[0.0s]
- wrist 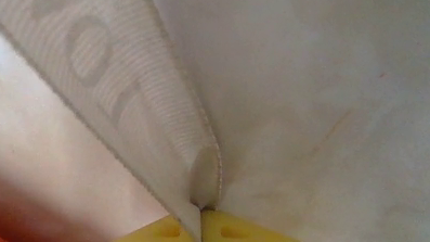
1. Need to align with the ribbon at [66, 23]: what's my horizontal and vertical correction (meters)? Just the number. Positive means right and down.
(-0.018, -0.053)
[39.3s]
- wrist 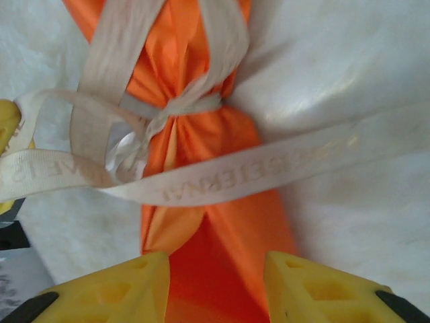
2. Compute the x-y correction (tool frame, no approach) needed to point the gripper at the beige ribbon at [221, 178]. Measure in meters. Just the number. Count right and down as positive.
(+0.004, -0.001)
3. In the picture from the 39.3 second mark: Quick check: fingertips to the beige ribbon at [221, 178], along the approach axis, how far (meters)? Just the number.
0.062
